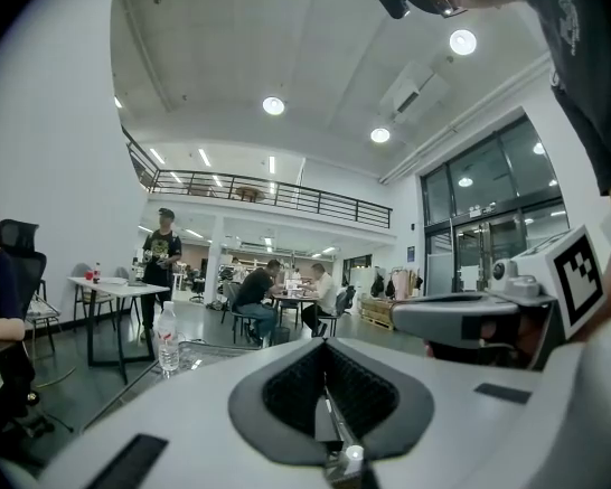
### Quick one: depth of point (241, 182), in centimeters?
456.1 cm.

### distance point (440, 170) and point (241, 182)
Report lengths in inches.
222.5 in.

